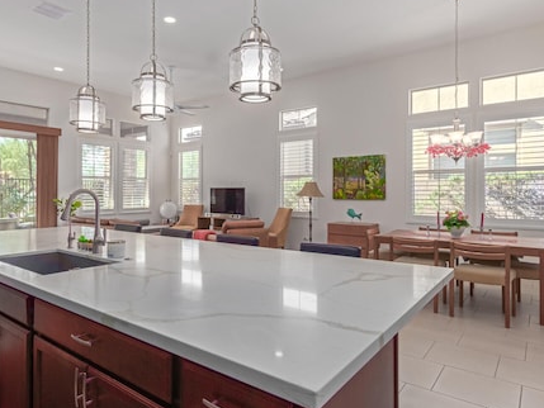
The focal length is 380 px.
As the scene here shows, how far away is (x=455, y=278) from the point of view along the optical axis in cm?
398

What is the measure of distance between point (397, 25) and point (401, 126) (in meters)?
1.64

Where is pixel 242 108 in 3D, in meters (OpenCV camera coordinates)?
(-0.63, -2.01, 7.89)

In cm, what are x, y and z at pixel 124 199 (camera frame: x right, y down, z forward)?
(-329, -10, 822)

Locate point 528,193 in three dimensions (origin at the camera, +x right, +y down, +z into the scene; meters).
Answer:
(3.41, -0.15, 5.42)

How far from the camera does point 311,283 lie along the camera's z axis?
61.4 inches

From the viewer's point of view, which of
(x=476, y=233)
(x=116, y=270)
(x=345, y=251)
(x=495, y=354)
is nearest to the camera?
(x=116, y=270)

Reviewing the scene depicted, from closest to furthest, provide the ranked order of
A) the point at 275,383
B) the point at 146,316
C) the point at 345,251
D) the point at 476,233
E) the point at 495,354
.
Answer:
the point at 275,383, the point at 146,316, the point at 345,251, the point at 495,354, the point at 476,233

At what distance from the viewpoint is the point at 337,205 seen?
684 cm

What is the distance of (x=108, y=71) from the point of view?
258 inches

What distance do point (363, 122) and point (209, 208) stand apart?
362cm

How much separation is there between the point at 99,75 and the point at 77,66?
559 mm

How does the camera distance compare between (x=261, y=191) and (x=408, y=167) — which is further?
(x=261, y=191)

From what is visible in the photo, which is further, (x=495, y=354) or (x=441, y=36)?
(x=441, y=36)

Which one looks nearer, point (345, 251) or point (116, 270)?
point (116, 270)

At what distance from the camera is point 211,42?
539cm

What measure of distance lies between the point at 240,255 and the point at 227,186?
6.03m

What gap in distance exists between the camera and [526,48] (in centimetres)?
532

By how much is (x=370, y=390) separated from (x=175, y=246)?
160cm

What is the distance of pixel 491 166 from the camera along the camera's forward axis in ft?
18.4

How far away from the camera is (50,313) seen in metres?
1.37

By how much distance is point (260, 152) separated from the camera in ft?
25.3

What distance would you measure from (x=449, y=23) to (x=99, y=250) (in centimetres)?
508
